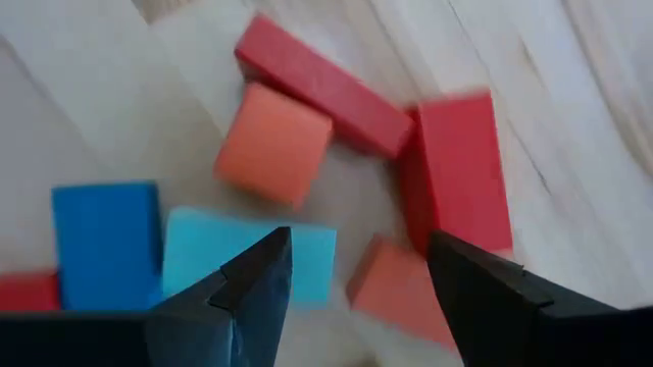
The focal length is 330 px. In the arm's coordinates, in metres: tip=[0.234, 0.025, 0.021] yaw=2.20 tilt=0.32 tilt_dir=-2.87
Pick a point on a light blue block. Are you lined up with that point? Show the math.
Light blue block: at (216, 241)
Spot straight below the gripper: (348, 225)
Gap right in the picture ≈ -0.050 m
Gap up in the picture ≈ -0.002 m
Picture right, in the arm's axes = (cos(yaw), sin(yaw)) = (cos(2.20), sin(2.20)) = (-0.589, 0.808)
Picture up, in the arm's axes = (-sin(yaw), cos(yaw)) = (-0.808, -0.589)
Move = gap right · picture right + gap up · picture up = -0.050 · (-0.589, 0.808) + (-0.002) · (-0.808, -0.589) = (0.031, -0.039) m
New position = tip + move = (0.234, 0.025) + (0.031, -0.039) = (0.265, -0.014) m
Length of the move = √(0.031² + (-0.039)²) = 0.050 m
Lined up (within 0.02 m)? 0.050 ≥ 0.02, so no
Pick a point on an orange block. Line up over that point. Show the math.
Orange block: at (272, 143)
Spot straight below the gripper: (348, 225)
Gap right in the picture ≈ -0.029 m
Gap up in the picture ≈ 0.031 m
Picture right, in the arm's axes = (cos(yaw), sin(yaw)) = (cos(2.20), sin(2.20)) = (-0.589, 0.808)
Picture up, in the arm's axes = (-sin(yaw), cos(yaw)) = (-0.808, -0.589)
Move = gap right · picture right + gap up · picture up = -0.029 · (-0.589, 0.808) + 0.031 · (-0.808, -0.589) = (-0.008, -0.042) m
New position = tip + move = (0.234, 0.025) + (-0.008, -0.042) = (0.226, -0.017) m
Length of the move = √((-0.008)² + (-0.042)²) = 0.043 m
Lined up already (within 0.02 m)? 0.043 ≥ 0.02, so no
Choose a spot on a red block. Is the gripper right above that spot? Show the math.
Red block: at (455, 167)
Spot straight below the gripper: (348, 225)
Gap right in the picture ≈ 0.033 m
Gap up in the picture ≈ 0.024 m
Picture right, in the arm's axes = (cos(yaw), sin(yaw)) = (cos(2.20), sin(2.20)) = (-0.589, 0.808)
Picture up, in the arm's axes = (-sin(yaw), cos(yaw)) = (-0.808, -0.589)
Move = gap right · picture right + gap up · picture up = 0.033 · (-0.589, 0.808) + 0.024 · (-0.808, -0.589) = (-0.039, 0.013) m
New position = tip + move = (0.234, 0.025) + (-0.039, 0.013) = (0.195, 0.038) m
Length of the move = √((-0.039)² + 0.013²) = 0.041 m
Lined up (within 0.02 m)? 0.041 ≥ 0.02, so no
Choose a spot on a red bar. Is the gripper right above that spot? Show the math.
Red bar: at (321, 87)
Spot straight below the gripper: (348, 225)
Gap right in the picture ≈ -0.014 m
Gap up in the picture ≈ 0.049 m
Picture right, in the arm's axes = (cos(yaw), sin(yaw)) = (cos(2.20), sin(2.20)) = (-0.589, 0.808)
Picture up, in the arm's axes = (-sin(yaw), cos(yaw)) = (-0.808, -0.589)
Move = gap right · picture right + gap up · picture up = -0.014 · (-0.589, 0.808) + 0.049 · (-0.808, -0.589) = (-0.031, -0.040) m
New position = tip + move = (0.234, 0.025) + (-0.031, -0.040) = (0.203, -0.015) m
Length of the move = √((-0.031)² + (-0.040)²) = 0.051 m
Lined up (within 0.02 m)? 0.051 ≥ 0.02, so no
